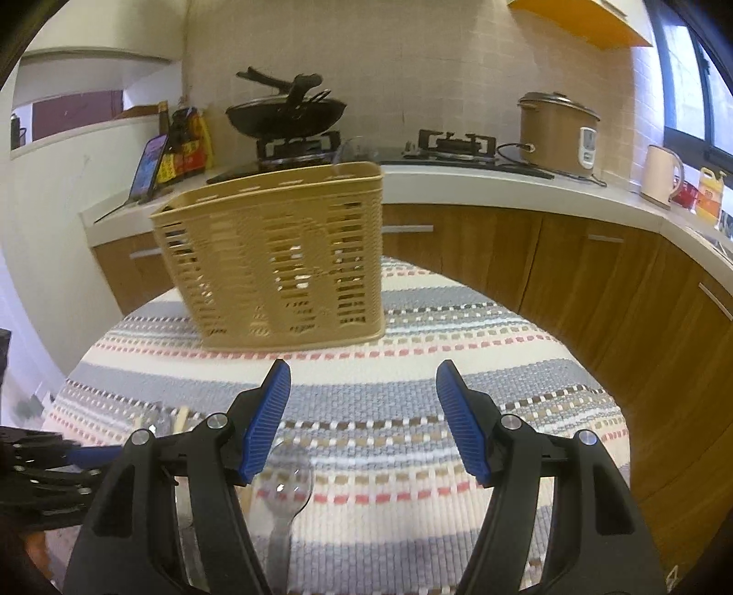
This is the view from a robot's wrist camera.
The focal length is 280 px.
[request] Pixel <253, 400> and pixel <321, 379>: which one is nearer to the camera?
[reply] pixel <253, 400>
[request] Pixel <305, 264> and pixel <515, 253>: how much farther off is the second one in centimetres? Digits only.
[reply] 28.2
[request] Quick one: depth of pixel <430, 348> in centimetres? Digits only.
[reply] 25.2
[request] the depth at pixel <202, 354> in centimetres? Digits only.
[reply] 25.1
[request] Based on this photo, what's the distance between pixel <321, 379> and pixel <202, 354> in centimetres? Digits only.
[reply] 13.2
[request] For this image, determine the depth of pixel <389, 499>. [centimetres] Digits only.
[reply] 14.6
